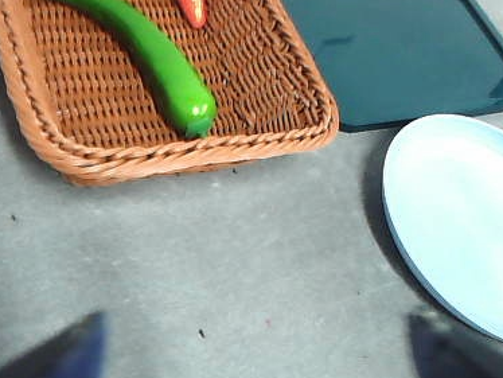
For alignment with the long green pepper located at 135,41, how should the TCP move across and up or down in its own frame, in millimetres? left by 81 / up by 33
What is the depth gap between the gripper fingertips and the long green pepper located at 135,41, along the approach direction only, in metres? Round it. 0.29
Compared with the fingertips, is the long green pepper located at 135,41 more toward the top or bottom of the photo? top
